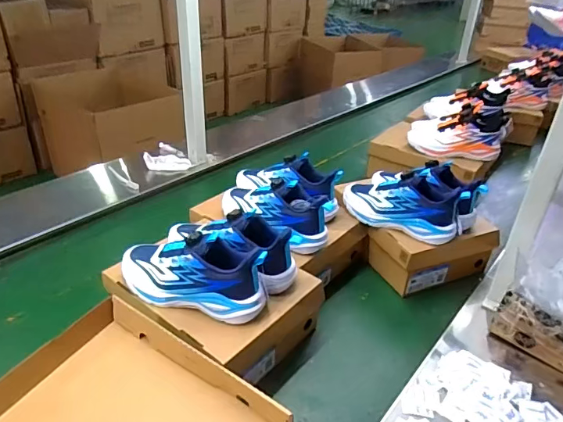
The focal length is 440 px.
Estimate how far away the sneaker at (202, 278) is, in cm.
68.4
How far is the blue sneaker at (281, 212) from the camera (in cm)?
86.5
